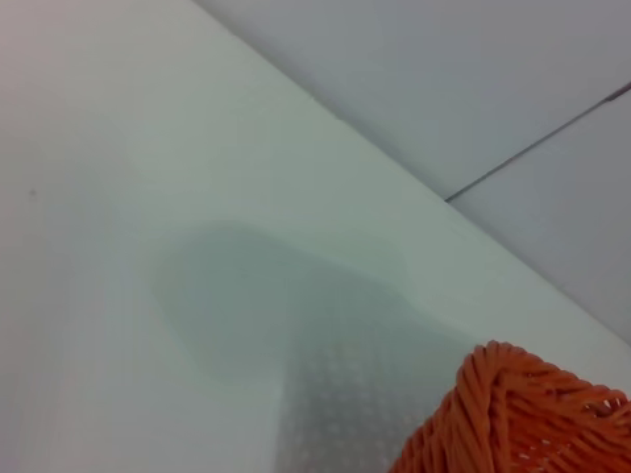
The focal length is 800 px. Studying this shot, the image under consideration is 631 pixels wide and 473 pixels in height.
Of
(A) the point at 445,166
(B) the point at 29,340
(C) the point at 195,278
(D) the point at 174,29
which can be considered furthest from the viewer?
(A) the point at 445,166

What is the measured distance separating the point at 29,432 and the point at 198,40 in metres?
0.218

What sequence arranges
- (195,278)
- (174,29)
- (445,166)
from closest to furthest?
(195,278)
(174,29)
(445,166)

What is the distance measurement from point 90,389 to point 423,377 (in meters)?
0.181

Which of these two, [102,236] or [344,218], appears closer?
[102,236]

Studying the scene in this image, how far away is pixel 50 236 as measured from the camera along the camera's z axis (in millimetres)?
267

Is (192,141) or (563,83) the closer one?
(192,141)

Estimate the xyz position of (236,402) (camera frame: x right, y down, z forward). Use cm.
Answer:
(-2.9, 6.0, 28.9)

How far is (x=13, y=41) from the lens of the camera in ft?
0.987

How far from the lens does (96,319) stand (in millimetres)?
263

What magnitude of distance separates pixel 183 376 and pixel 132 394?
0.023 m

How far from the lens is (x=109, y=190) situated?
0.972 feet

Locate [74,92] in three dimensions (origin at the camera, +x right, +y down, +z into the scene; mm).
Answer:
(-92, -55, 309)

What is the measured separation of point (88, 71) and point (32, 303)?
4.41 inches

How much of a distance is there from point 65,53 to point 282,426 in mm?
167

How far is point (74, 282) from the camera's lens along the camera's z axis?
0.264 m

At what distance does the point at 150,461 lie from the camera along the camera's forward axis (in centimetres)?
25.1

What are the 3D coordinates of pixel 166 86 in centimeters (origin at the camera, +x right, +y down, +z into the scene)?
(-6.4, -6.5, 35.1)

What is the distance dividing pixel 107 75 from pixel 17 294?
0.380ft

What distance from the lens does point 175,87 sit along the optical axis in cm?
35.5

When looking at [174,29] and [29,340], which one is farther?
[174,29]

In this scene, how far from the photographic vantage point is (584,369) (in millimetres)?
516

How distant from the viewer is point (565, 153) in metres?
0.461
